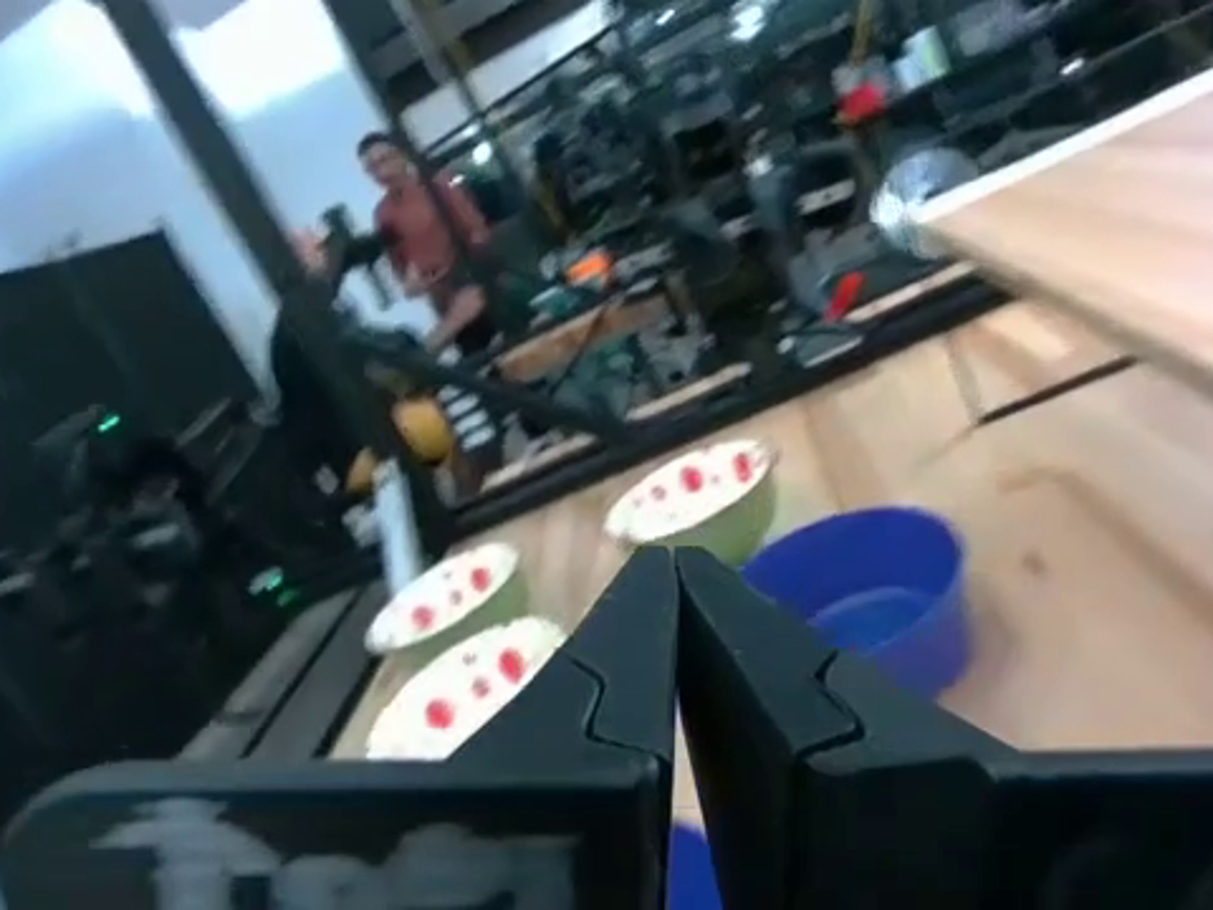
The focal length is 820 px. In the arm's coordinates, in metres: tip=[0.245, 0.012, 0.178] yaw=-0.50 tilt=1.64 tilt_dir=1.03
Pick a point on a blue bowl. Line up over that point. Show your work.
Blue bowl: at (862, 570)
Spot straight below the gripper: below the image
Error right in the image ≈ 0.045 m
Error up in the image ≈ 0.290 m
Image right, in the arm's axes = (cos(yaw), sin(yaw)) = (cos(-0.50), sin(-0.50)) = (0.878, -0.479)
Image up, in the arm's axes = (-sin(yaw), cos(yaw)) = (0.479, 0.878)
Move = error right · image right + error up · image up = 0.045 · (0.878, -0.479) + 0.290 · (0.479, 0.878) = (0.178, 0.233) m
New position = tip + move = (0.245, 0.012) + (0.178, 0.233) = (0.423, 0.245) m
Length of the move = √(0.178² + 0.233²) = 0.293 m
Lined up already (within 0.02 m)? 0.293 ≥ 0.02, so no
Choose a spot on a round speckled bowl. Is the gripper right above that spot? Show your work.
Round speckled bowl: at (481, 671)
Spot straight below the gripper: below the image
Error right in the image ≈ -0.172 m
Error up in the image ≈ 0.324 m
Image right, in the arm's axes = (cos(yaw), sin(yaw)) = (cos(-0.50), sin(-0.50)) = (0.878, -0.479)
Image up, in the arm's axes = (-sin(yaw), cos(yaw)) = (0.479, 0.878)
Move = error right · image right + error up · image up = -0.172 · (0.878, -0.479) + 0.324 · (0.479, 0.878) = (0.004, 0.367) m
New position = tip + move = (0.245, 0.012) + (0.004, 0.367) = (0.249, 0.379) m
Length of the move = √(0.004² + 0.367²) = 0.367 m
Lined up (within 0.02 m)? 0.367 ≥ 0.02, so no
